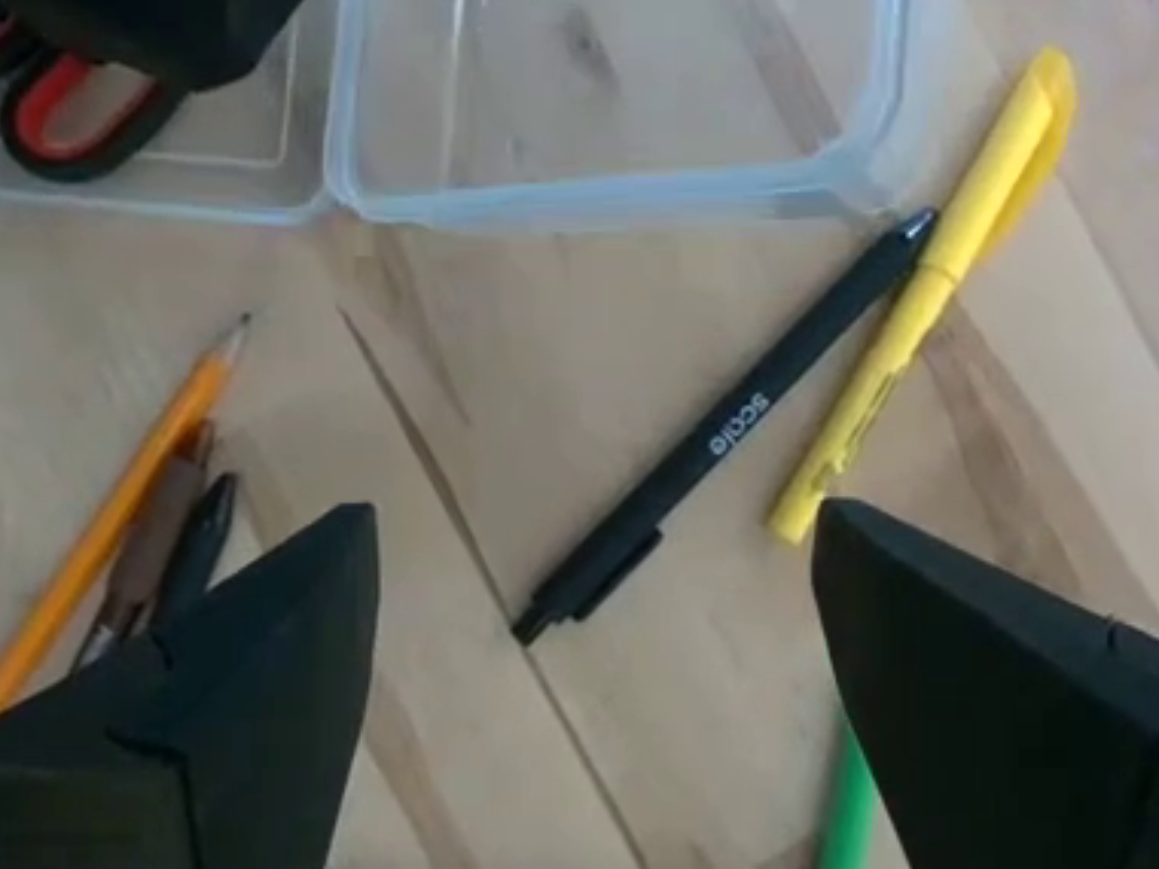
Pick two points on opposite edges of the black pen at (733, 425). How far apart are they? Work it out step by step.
True span ≈ 14.5 cm
Endpoints: (523, 641), (932, 222)
Apparent span = √((932 - 523)² + (641 - 222)²) = 586 px
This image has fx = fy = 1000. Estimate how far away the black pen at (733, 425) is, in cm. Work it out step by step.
Distance from the camera = focal length × true span / apparent span = 1000 × 14.5 / 586 = 24.7 cm
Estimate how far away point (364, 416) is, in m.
0.242
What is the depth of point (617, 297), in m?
0.246
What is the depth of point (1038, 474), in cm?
24.9
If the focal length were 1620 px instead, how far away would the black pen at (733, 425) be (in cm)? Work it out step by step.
Distance from the camera = focal length × true span / apparent span = 1620 × 14.5 / 586 = 40.1 cm
